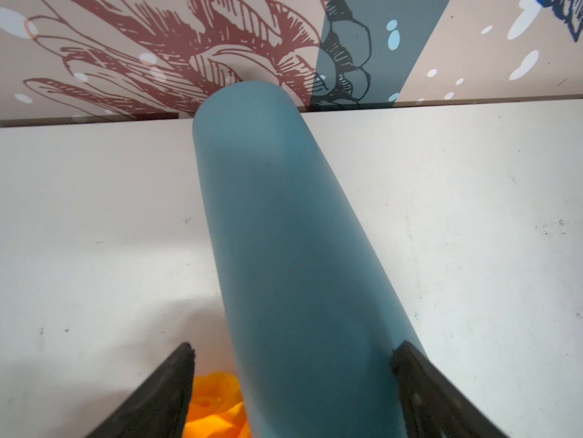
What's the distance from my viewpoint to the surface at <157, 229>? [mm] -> 188mm
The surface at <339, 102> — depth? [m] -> 0.238m
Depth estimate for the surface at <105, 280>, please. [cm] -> 17.7cm
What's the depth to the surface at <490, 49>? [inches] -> 8.1in
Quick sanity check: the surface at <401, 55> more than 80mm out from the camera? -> yes
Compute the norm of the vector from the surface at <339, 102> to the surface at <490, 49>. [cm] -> 12.9cm
